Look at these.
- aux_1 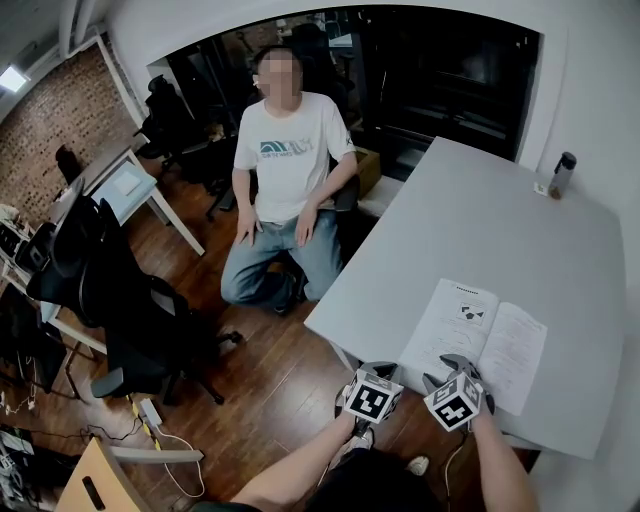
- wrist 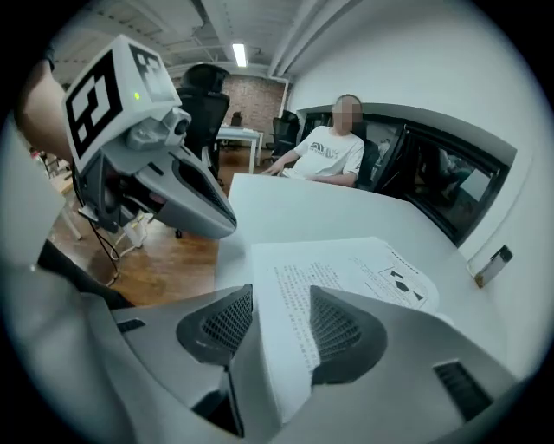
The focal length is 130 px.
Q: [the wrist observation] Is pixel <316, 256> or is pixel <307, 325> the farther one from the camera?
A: Pixel <316, 256>
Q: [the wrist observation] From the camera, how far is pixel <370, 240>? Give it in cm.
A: 22.7cm
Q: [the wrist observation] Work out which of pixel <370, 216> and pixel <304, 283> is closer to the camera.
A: Pixel <304, 283>
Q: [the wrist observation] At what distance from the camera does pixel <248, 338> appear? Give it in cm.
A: 9.0cm
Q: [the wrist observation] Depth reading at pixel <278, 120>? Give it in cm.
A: 151.2cm
